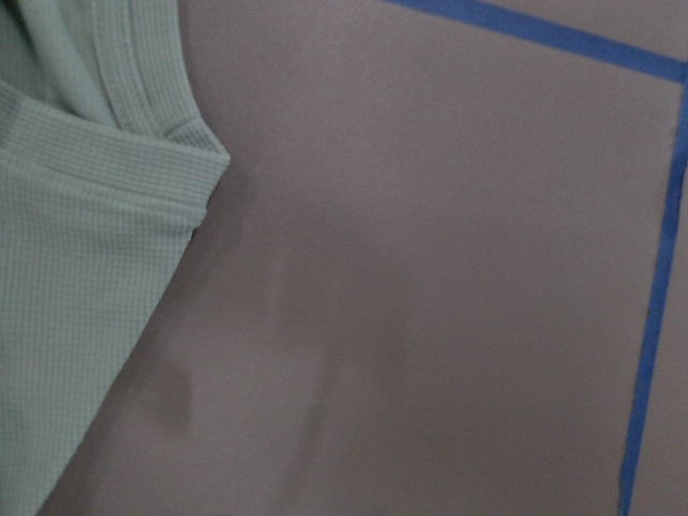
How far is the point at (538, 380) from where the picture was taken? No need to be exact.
approximately 9 inches

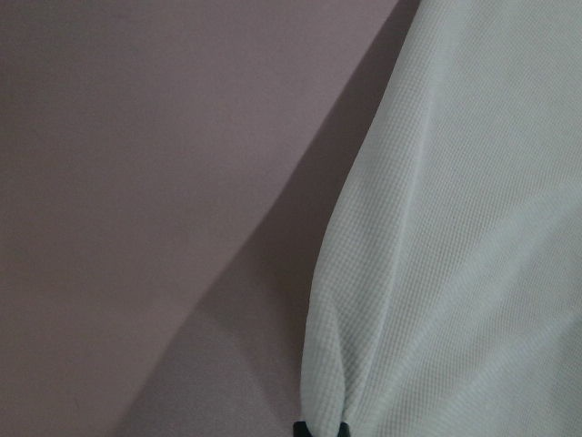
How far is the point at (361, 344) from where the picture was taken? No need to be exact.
approximately 6 inches

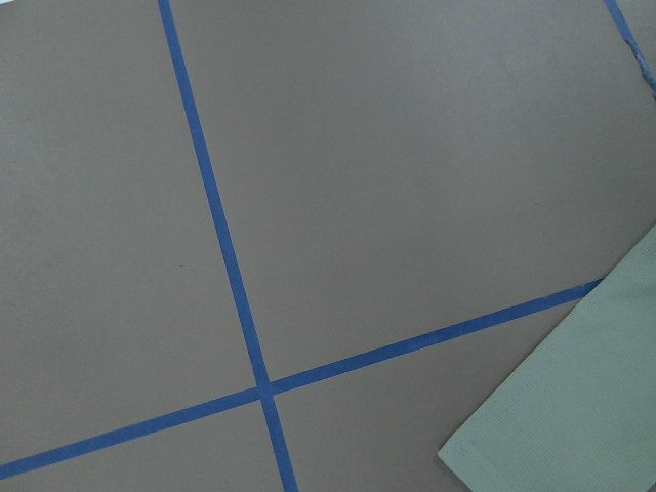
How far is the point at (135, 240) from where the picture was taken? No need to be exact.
approximately 15 inches

